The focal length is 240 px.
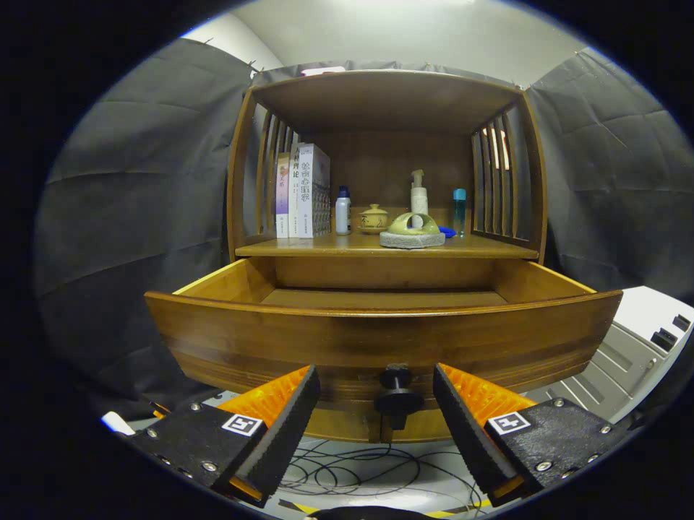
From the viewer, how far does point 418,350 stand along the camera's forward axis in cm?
15.3

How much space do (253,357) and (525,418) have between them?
0.20 metres

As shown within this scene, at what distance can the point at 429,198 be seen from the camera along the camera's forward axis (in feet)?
2.19

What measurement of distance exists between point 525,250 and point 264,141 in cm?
59.0

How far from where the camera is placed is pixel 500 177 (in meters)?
0.43

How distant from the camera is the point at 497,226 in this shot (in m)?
0.50

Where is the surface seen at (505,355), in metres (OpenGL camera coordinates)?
(0.128, -0.090, -0.146)

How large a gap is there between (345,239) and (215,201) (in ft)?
2.51

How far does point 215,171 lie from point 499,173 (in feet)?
3.62

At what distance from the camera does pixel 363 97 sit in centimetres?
41.6

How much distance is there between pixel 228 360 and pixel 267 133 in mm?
520

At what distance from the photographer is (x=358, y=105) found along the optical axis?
1.512ft

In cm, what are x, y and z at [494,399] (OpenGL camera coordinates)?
(7.0, -7.8, -7.9)

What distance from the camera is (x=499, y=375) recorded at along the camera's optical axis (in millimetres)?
150

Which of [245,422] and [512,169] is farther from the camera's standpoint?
[512,169]

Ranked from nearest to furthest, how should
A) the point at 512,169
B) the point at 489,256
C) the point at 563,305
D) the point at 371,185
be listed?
the point at 563,305, the point at 489,256, the point at 512,169, the point at 371,185

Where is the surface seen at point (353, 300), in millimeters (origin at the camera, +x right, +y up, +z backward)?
(11, -92, -462)

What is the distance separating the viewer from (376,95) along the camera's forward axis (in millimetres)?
405

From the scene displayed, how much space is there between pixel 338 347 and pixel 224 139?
4.173ft

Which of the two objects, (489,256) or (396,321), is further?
(489,256)

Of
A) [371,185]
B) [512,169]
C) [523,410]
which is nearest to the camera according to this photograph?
[523,410]

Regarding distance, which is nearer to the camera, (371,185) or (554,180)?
(371,185)

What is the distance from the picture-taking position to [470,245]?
38.9cm
